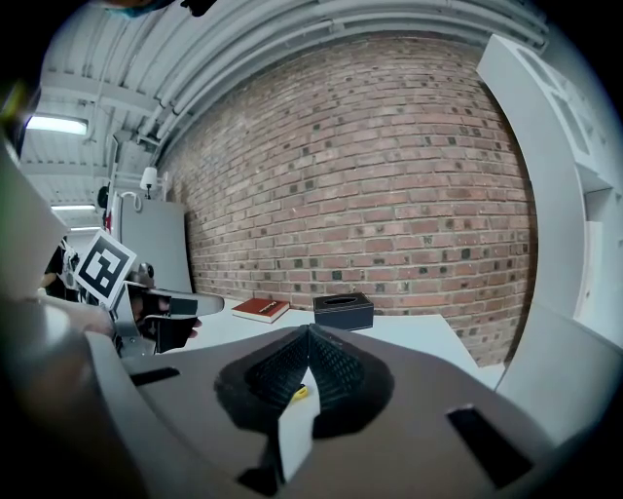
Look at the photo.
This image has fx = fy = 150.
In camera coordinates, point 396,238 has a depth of 50.9 centimetres.
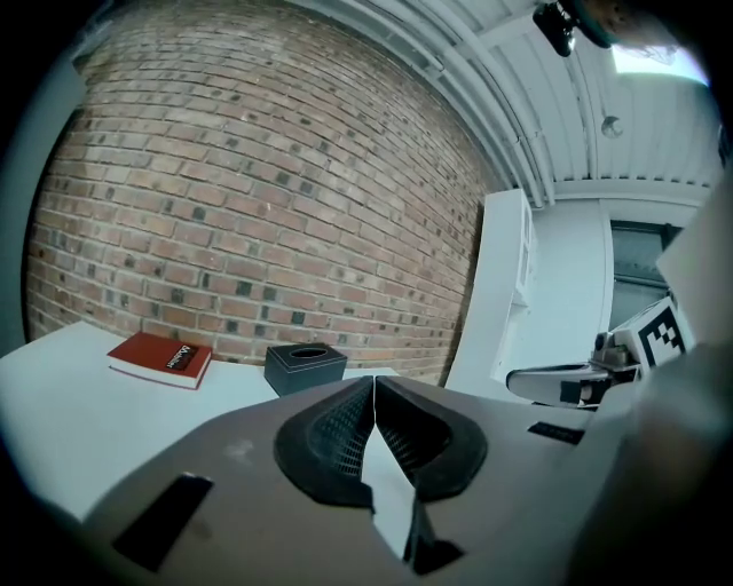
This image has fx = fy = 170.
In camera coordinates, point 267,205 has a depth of 42.5 centimetres.
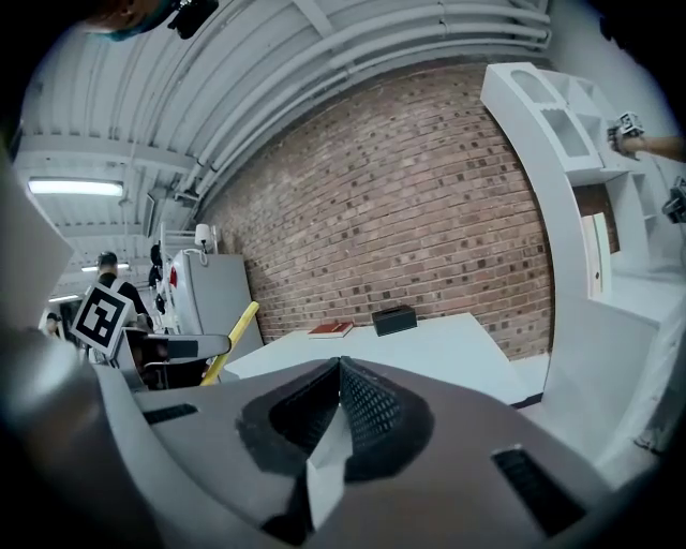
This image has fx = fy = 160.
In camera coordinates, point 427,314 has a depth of 80.5 centimetres.
